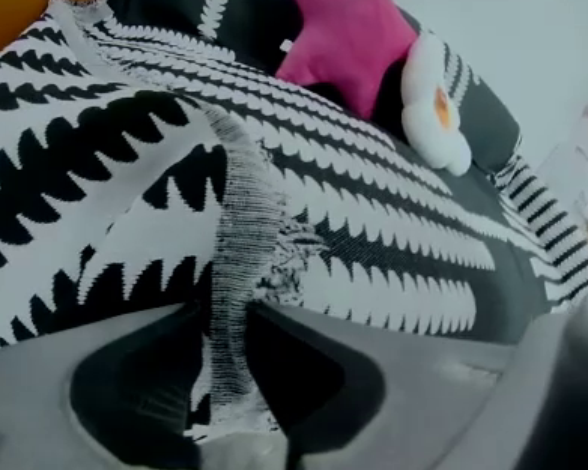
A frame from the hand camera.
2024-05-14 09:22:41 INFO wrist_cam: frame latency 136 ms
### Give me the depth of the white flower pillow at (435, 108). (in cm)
39.8 cm.

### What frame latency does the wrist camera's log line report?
The log line reports a frame latency of 136 ms.

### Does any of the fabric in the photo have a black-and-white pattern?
Yes, it does.

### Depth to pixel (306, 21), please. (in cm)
The depth is 30.9 cm.

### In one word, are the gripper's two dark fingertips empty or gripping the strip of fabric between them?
Gripping

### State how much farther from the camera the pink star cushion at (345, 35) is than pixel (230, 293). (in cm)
The pink star cushion at (345, 35) is 19.9 cm farther back.

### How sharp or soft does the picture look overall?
Rather soft and slightly blurry

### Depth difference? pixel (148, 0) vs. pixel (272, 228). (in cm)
Approximately 11.5 cm.

